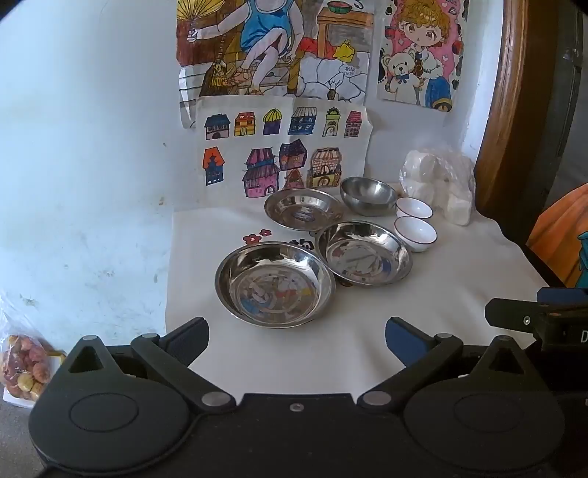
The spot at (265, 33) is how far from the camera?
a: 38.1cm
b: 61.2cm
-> a
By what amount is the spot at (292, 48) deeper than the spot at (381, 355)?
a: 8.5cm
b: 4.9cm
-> a
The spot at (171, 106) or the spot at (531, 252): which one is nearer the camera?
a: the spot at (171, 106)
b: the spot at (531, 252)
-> a
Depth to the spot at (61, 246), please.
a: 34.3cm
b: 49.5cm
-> b
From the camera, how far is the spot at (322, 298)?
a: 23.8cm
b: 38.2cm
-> b
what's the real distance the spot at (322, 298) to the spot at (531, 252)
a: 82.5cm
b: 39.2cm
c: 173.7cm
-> a
